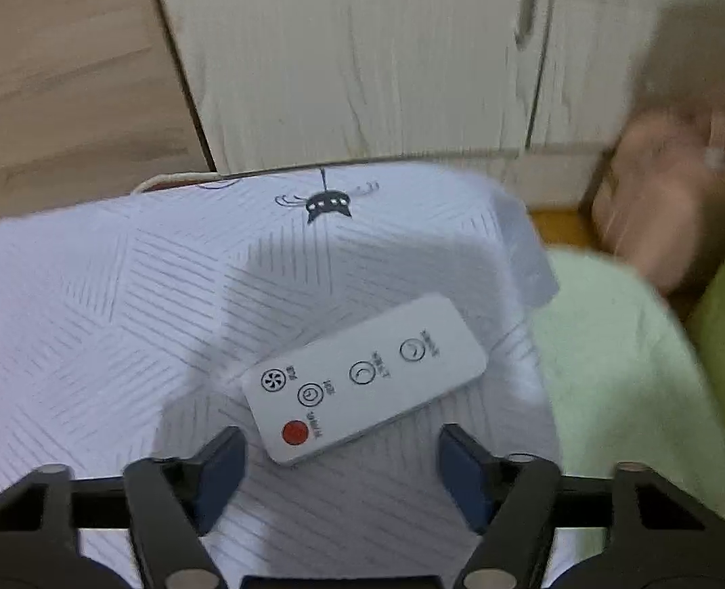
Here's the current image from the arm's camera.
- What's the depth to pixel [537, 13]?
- Roughly 44 centimetres from the viewpoint.
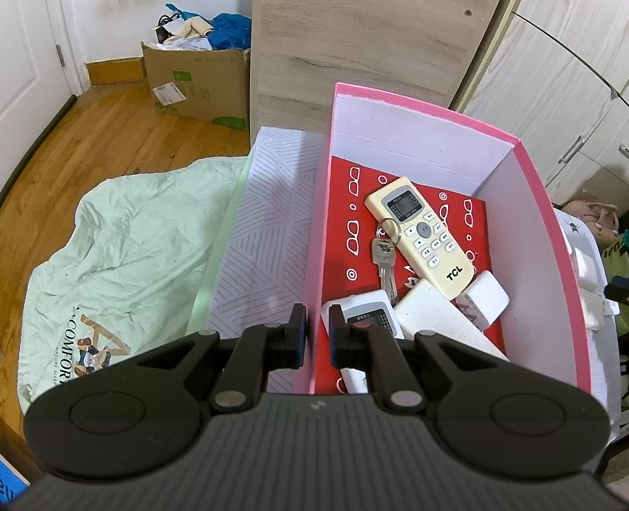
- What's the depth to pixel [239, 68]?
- Roughly 61 centimetres from the viewpoint.
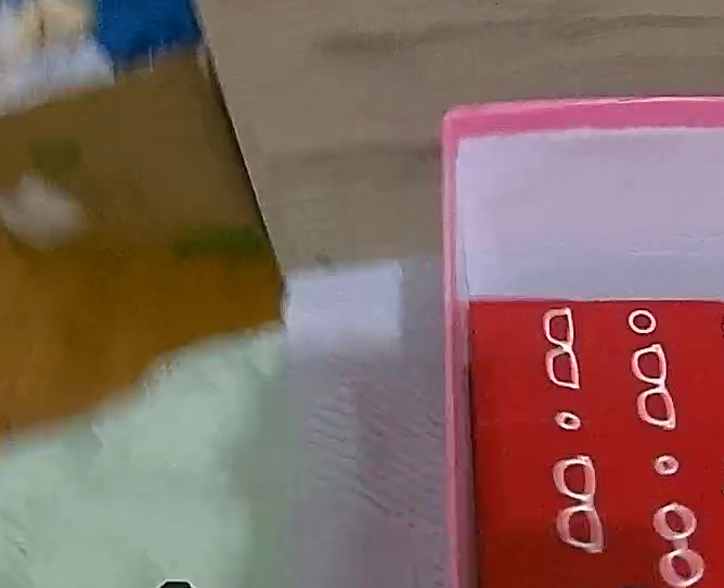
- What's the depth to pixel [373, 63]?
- Roughly 62 centimetres from the viewpoint.
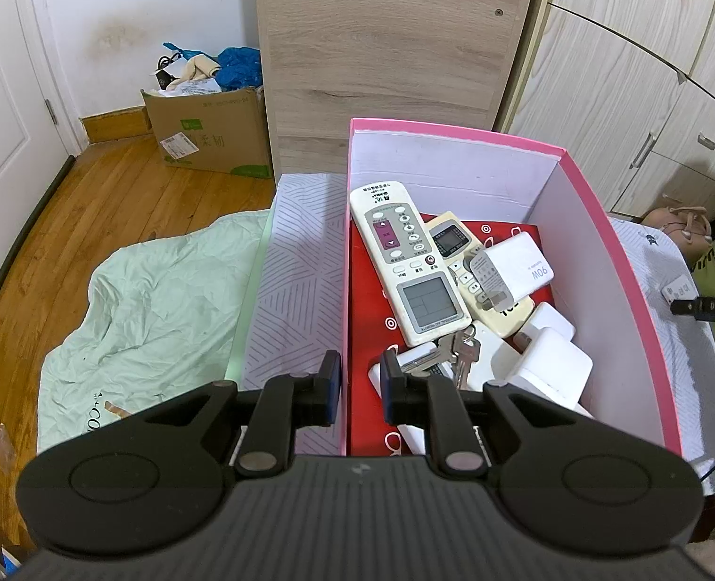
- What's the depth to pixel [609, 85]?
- Roughly 45 centimetres from the viewpoint.
